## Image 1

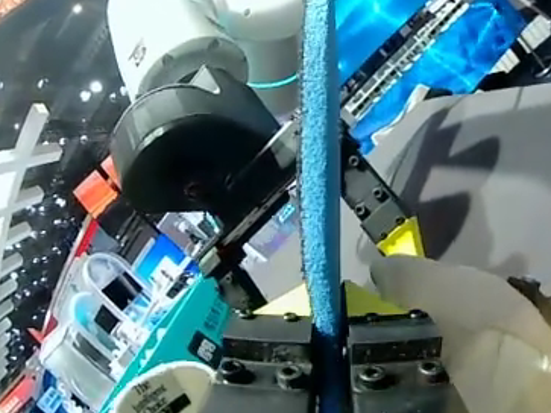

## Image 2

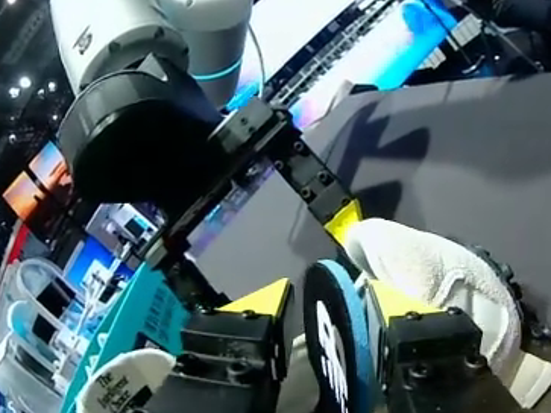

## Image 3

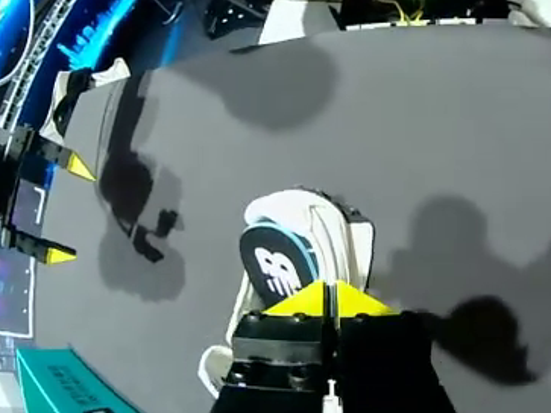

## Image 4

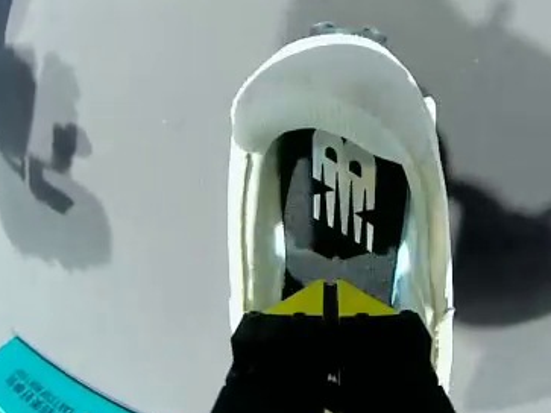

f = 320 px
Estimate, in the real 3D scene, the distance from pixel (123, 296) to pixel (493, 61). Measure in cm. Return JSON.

{"estimate_cm": 33.5}

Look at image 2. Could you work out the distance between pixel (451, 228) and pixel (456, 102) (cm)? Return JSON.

{"estimate_cm": 21.1}

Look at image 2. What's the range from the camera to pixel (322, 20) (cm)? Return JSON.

{"estimate_cm": 211.3}

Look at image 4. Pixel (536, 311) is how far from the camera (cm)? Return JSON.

{"estimate_cm": 17.2}

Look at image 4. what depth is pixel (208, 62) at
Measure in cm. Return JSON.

{"estimate_cm": 18.6}

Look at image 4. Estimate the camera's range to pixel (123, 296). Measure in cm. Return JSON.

{"estimate_cm": 26.2}

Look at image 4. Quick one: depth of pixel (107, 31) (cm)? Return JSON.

{"estimate_cm": 20.1}

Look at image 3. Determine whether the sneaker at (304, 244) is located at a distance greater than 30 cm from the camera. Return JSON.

{"estimate": false}

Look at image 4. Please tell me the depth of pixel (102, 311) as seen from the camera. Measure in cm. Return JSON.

{"estimate_cm": 28.0}

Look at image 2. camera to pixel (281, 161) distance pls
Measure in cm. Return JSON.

{"estimate_cm": 17.0}

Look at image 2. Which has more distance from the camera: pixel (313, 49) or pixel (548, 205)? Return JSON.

{"estimate": "pixel (313, 49)"}

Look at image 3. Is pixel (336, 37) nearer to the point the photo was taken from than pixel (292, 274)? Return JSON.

{"estimate": false}

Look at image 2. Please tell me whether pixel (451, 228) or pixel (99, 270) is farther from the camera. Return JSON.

{"estimate": "pixel (99, 270)"}

